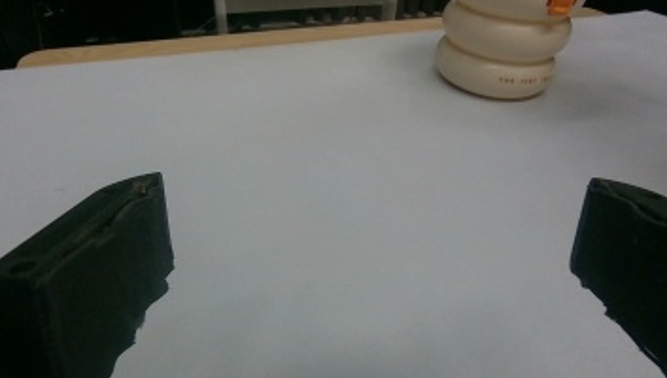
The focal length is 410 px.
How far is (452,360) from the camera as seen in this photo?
6.54 inches

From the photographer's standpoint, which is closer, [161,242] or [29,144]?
[161,242]

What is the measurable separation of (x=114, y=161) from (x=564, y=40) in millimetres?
336

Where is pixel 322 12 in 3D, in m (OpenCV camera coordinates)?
(-0.059, -0.909, 2.078)

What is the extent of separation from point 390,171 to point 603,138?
17.5 cm

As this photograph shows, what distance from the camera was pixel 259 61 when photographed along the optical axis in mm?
374

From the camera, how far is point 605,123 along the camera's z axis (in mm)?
321

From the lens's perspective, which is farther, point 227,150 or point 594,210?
point 227,150

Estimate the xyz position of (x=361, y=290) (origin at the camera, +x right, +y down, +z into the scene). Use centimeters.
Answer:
(1.3, 4.6, 18.9)

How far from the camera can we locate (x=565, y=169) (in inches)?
10.64

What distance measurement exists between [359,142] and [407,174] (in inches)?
1.73

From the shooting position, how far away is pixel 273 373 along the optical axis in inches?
6.23

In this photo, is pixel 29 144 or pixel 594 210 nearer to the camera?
pixel 594 210

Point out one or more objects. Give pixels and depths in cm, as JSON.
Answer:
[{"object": "holder", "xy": [509, 25], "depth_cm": 30.1}]

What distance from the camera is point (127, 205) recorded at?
7.6 cm

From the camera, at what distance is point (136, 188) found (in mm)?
81

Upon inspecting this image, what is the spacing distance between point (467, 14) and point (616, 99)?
16.0cm

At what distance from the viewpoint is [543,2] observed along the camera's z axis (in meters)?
0.284
